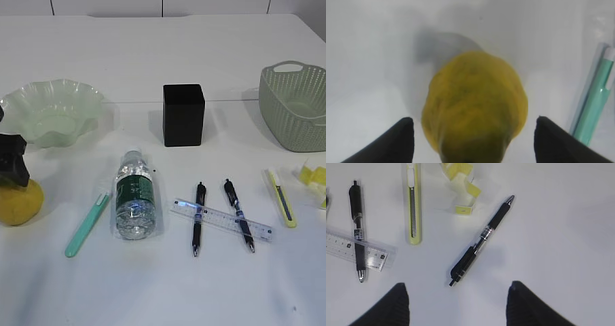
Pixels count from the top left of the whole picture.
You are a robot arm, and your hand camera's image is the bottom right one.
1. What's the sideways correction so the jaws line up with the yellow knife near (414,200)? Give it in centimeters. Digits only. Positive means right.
-5.4
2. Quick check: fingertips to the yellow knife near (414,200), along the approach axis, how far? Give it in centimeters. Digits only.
23.3
